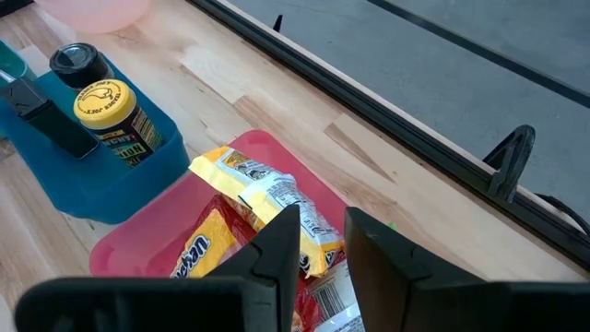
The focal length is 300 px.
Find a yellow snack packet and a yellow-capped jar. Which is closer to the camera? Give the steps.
Yellow snack packet: at (249, 181), depth ≈ 20.4 cm
Yellow-capped jar: at (109, 113), depth ≈ 25.2 cm
Comparison: 20.4 < 25.2
Closer to the camera: yellow snack packet
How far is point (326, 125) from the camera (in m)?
0.375
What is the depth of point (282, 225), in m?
0.086
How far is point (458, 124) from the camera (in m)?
1.412
